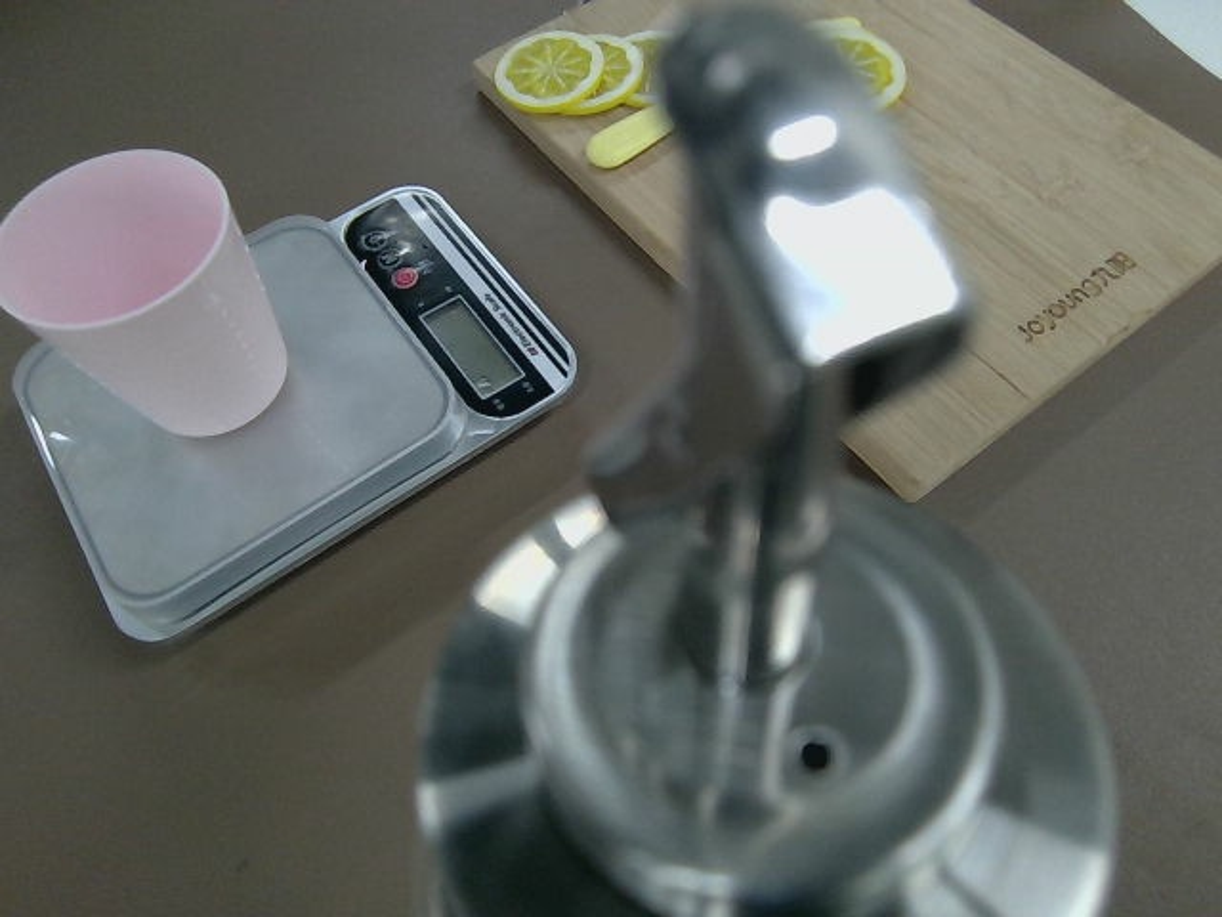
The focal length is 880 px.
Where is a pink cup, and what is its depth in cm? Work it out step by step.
Pixel: (128, 272)
Endpoints: (80, 165), (187, 435)
Span in the image = √((187 − 80)² + (435 − 165)²) = 290 px
Physical span ≈ 9.8 cm
Depth = focal length × physical span ÷ span in the image = 880 × 9.8 ÷ 290 = 29.7 cm
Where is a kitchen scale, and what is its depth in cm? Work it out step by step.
Pixel: (422, 354)
Endpoints: (66, 512), (512, 279)
Span in the image = √((512 − 66)² + (512 − 279)²) = 503 px
Physical span ≈ 19.8 cm
Depth = focal length × physical span ÷ span in the image = 880 × 19.8 ÷ 503 = 34.6 cm
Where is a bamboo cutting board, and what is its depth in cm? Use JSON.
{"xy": [1079, 211], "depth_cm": 40.2}
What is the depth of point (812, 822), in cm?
12.6
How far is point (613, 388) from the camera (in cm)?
38.8
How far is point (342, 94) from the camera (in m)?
0.492
